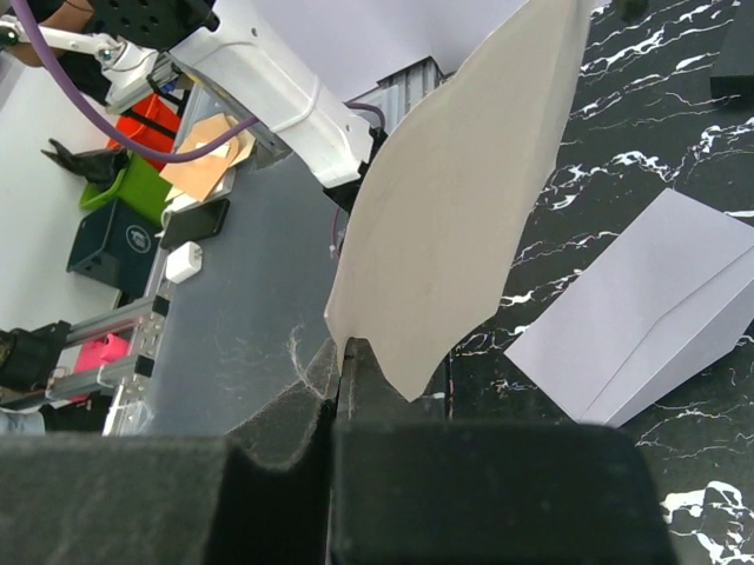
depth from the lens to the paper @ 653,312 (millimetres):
437
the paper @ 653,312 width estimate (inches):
5.2
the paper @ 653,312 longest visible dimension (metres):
0.220
